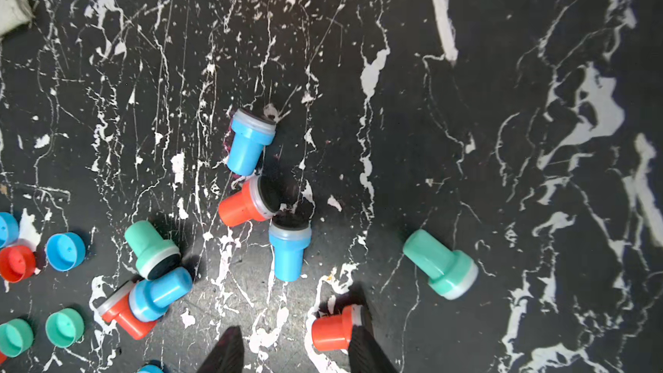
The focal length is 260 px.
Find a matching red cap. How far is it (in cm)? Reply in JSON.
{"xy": [16, 263], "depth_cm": 20.5}
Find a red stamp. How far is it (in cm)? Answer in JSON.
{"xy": [333, 328], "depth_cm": 15.9}
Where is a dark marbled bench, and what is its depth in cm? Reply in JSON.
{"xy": [498, 79], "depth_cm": 15.1}
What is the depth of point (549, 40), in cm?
14.6
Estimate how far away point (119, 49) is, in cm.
18.2
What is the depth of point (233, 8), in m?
0.169
